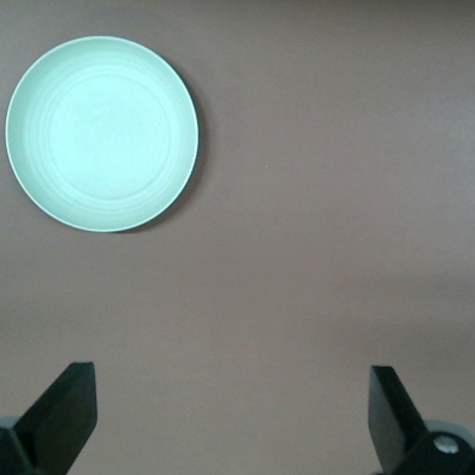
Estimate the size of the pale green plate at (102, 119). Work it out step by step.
Real span: about 22.8 cm
Opposite edges: (102, 36), (102, 231)
Apparent span = 231 - 36 = 195 px
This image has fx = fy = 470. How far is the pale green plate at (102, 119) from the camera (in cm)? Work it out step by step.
Depth = focal length * real span / apparent span = 470 * 22.8 / 195 = 55.0 cm
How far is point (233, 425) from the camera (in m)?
0.578
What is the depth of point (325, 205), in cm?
56.6
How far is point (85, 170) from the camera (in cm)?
56.2
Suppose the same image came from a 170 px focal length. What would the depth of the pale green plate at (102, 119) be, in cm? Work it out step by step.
Depth = focal length * real span / apparent span = 170 * 22.8 / 195 = 19.9 cm
